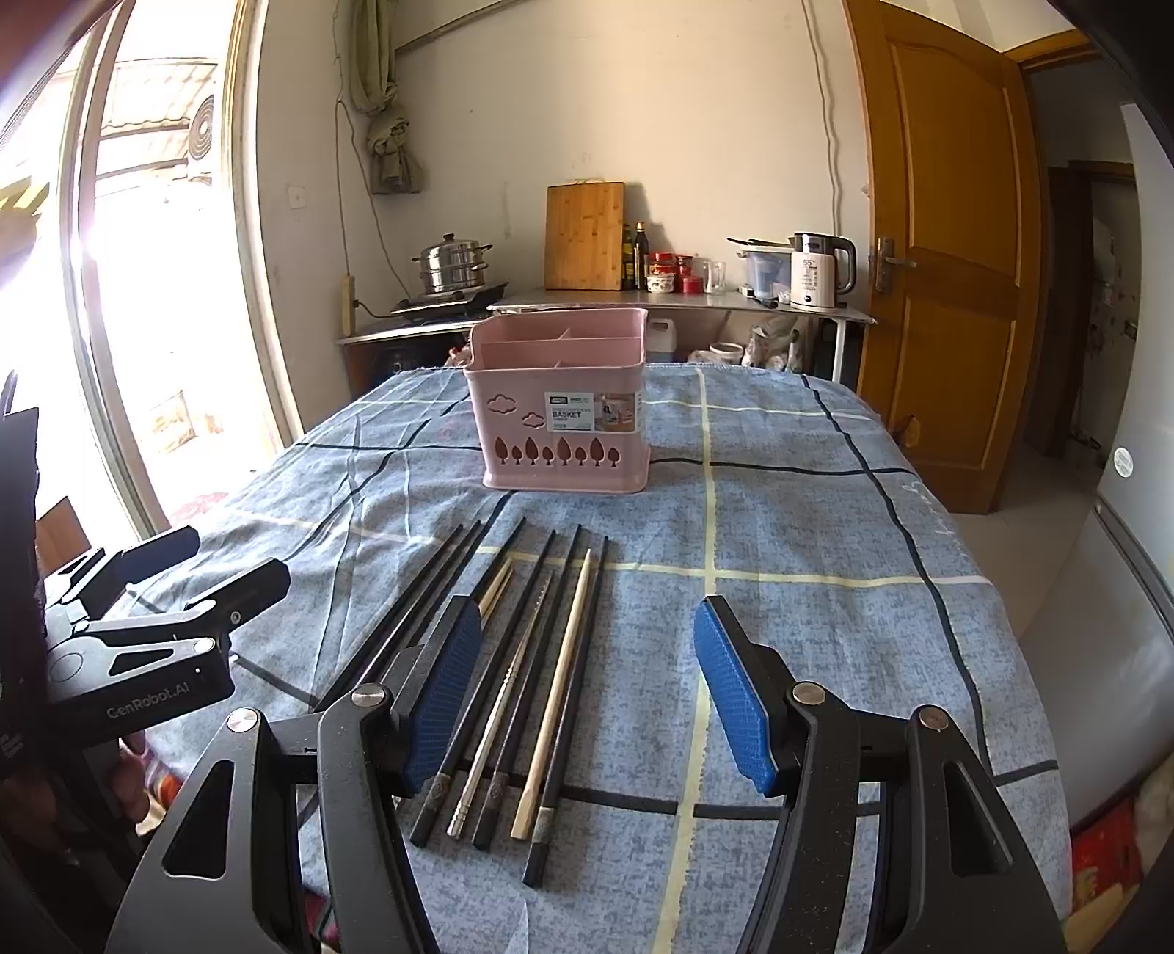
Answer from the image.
closer to camera: the white kettle or the blue-grey checked cloth?
Options: the blue-grey checked cloth | the white kettle
the blue-grey checked cloth
Would a ruler show the pink utensil basket as wider than 6 cm?
Options: No | Yes
Yes
